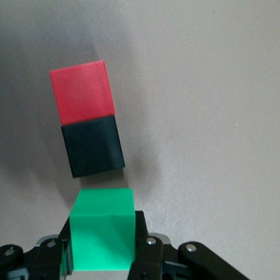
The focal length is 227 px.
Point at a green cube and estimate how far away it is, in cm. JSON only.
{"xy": [103, 236], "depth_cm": 12.0}
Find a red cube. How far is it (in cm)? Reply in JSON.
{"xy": [82, 93], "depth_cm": 12.7}
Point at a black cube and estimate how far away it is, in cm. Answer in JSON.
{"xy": [92, 145], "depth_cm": 13.4}
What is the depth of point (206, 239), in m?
0.185
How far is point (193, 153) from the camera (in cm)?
18.0
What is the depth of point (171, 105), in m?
0.177
